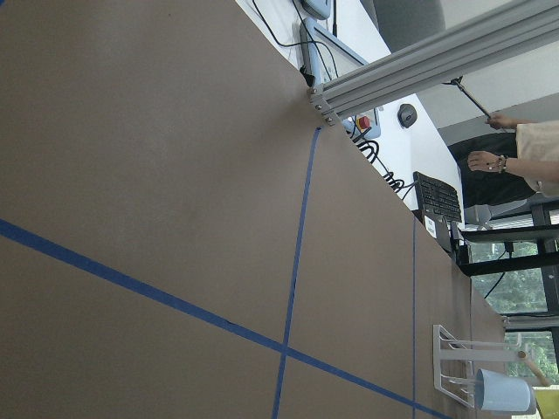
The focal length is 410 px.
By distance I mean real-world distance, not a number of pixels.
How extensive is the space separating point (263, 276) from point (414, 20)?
1496mm

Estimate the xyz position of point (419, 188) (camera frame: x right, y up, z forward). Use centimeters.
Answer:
(44.1, 7.5, 128.2)

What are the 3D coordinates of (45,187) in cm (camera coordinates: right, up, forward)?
(-17.5, 1.8, 30.3)

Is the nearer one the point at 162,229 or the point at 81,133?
the point at 81,133

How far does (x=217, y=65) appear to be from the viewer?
486 millimetres

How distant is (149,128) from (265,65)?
24.1cm

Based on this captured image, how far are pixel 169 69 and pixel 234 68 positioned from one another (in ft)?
0.36

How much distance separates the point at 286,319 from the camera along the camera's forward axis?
1.624 ft

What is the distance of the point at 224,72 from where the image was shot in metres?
0.49

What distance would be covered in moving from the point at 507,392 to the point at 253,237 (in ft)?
2.03

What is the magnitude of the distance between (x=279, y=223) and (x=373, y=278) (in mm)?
263

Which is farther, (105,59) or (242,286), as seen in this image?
(242,286)

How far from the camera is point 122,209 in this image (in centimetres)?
35.1

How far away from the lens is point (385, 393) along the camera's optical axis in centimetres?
65.7

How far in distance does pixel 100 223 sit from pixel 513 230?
3.357ft

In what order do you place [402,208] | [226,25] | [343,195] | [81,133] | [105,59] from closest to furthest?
[81,133]
[105,59]
[226,25]
[343,195]
[402,208]

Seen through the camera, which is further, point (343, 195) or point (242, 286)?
point (343, 195)

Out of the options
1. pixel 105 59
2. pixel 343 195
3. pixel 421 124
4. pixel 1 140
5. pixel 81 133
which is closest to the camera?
pixel 1 140

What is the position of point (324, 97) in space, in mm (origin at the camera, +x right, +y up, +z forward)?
(69, 176, 625)

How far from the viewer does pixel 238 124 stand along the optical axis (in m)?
0.50

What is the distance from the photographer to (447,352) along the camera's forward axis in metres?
0.84

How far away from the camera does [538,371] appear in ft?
2.62

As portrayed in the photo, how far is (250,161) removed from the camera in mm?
500
